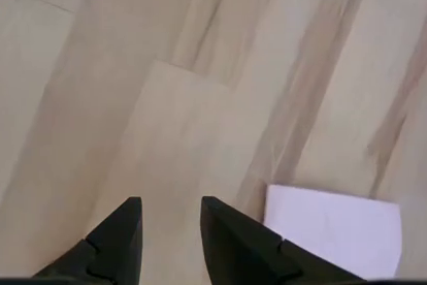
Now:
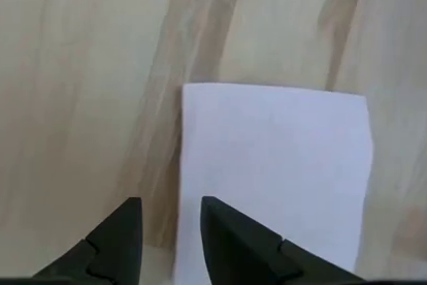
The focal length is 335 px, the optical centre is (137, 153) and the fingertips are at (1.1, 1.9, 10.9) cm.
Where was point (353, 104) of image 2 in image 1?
[388, 211]
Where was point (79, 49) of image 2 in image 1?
[203, 154]
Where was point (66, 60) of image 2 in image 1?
[194, 158]
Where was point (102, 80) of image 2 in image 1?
[215, 175]
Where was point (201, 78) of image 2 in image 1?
[281, 180]
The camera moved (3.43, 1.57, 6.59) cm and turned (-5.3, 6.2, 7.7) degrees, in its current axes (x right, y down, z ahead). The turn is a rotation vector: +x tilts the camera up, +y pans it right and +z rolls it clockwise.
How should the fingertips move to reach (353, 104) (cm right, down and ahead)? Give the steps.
Match in image 1: (388, 211)
Lens distortion: small
With the camera's turn undone = (388, 211) rotated by (5.3, -6.2, -7.7) degrees = (337, 148)
Parallax in y = 148 − 104 = 44 px
Pixels from centre = 148 − 153 = -5 px
Depth = (focal length × move down − pixels from centre × move ahead) ÷ parallax = (335 × 1.57 − (-5) × 6.59) ÷ 44 = (525.95 − (-32.95)) ÷ 44 = 558.9 ÷ 44 = 12.7 cm
Right of the camera = (x − centre x) × depth ÷ focal length = (353 − 137) × 12.7 ÷ 335 = 8.2 cm
Down from the camera = (y − centre y) × depth ÷ focal length = (104 − 153) × 12.7 ÷ 335 = -1.9 cm
Offset = (right, down, depth) − fingertips = (8.2, -1.9, 12.7) − (1.1, 1.9, 10.9) = (7.1, -3.8, 1.8) cm
Between the fingers? no
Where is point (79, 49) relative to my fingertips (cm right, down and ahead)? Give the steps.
Match in image 1: (203, 154)
Lens distortion: small
With the camera's turn undone = (203, 154) rotated by (5.3, -6.2, -7.7) degrees = (164, 117)
Parallax in x = 164 − 79 = 85 px
Pixels from centre = 164 − 137 = 27 px
Depth = (focal length × move right − pixels from centre × move ahead) ÷ parallax = (335 × 3.43 − 27 × 6.59) ÷ 85 = (1149.05 − 177.93) ÷ 85 = 971.12 ÷ 85 = 11.4 cm
Right of the camera = (x − centre x) × depth ÷ focal length = (79 − 137) × 11.4 ÷ 335 = -2.0 cm
Down from the camera = (y − centre y) × depth ÷ focal length = (49 − 153) × 11.4 ÷ 335 = -3.5 cm
Offset = (right, down, depth) − fingertips = (-2.0, -3.5, 11.4) − (1.1, 1.9, 10.9) = (-3.1, -5.4, 0.5) cm
Between the fingers? no
